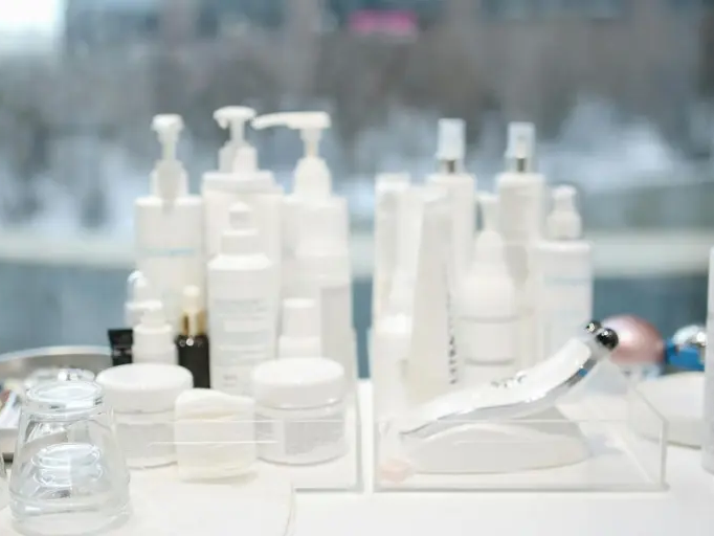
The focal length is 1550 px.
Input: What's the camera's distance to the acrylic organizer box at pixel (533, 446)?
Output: Close to 114.2 cm.
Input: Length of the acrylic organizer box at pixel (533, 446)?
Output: 21.5 cm, roughly.
